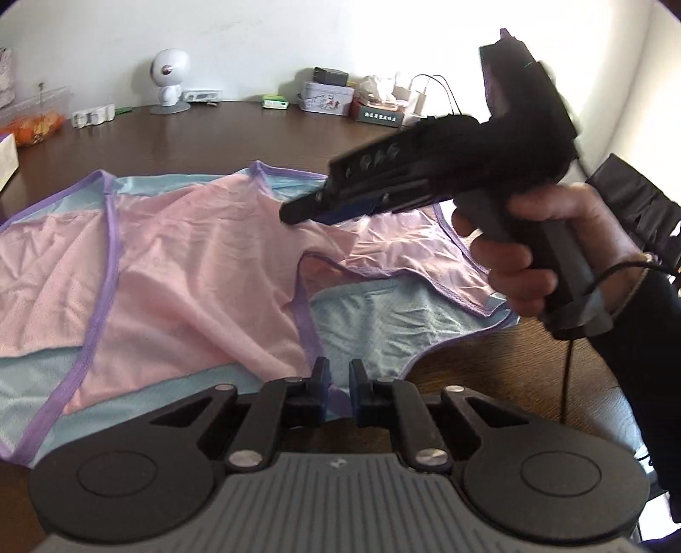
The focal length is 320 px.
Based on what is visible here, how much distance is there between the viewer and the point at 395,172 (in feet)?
0.517

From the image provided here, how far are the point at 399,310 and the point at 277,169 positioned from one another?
0.208 meters

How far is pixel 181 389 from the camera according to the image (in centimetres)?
15.6

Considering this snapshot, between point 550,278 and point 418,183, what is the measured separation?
0.300ft

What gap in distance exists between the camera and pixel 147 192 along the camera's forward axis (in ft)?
0.890

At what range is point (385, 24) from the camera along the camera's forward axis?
521mm

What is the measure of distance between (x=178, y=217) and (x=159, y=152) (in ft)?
0.595

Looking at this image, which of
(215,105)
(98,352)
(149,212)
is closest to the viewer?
(98,352)

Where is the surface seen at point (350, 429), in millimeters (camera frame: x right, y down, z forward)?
(5, 77, 162)

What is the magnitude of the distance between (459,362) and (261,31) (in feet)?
2.276

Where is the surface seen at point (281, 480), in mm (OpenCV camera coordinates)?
(-11, 37, 53)

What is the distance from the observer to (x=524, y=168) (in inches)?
5.18

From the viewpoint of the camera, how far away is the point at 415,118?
637 millimetres

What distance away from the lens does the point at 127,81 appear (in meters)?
0.460

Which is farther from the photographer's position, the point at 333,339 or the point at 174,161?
the point at 174,161

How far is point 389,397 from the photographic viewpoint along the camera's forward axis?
9.6 centimetres

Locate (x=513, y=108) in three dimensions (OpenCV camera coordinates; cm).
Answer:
(8.5, -8.9, 12.1)

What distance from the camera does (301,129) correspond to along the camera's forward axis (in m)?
0.487

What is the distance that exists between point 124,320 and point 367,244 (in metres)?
0.193

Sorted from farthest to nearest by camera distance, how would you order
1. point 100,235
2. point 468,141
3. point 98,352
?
point 100,235, point 98,352, point 468,141

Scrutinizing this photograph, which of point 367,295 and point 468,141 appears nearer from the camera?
point 468,141

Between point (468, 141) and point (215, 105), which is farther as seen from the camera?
point (215, 105)

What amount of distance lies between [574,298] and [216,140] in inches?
18.03
